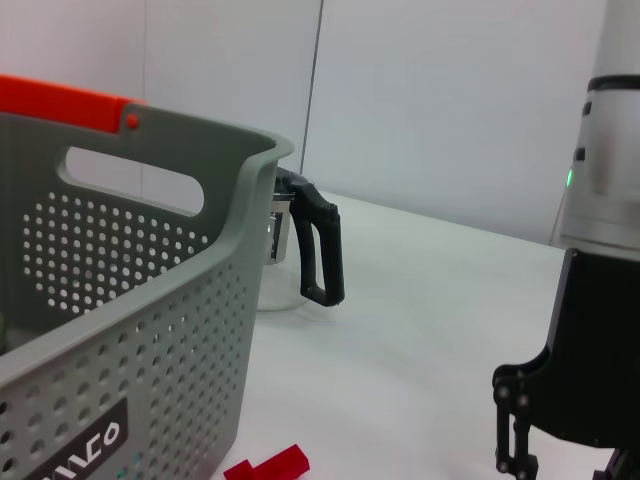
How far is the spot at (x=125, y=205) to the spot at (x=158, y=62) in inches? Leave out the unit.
10.2

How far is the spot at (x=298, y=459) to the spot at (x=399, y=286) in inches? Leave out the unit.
12.4

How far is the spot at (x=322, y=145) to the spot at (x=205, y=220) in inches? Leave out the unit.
22.8

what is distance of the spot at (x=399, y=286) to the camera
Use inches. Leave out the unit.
25.8

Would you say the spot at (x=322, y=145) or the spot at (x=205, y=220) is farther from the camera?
spot at (x=322, y=145)

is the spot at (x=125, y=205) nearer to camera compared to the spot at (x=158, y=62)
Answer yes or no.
yes

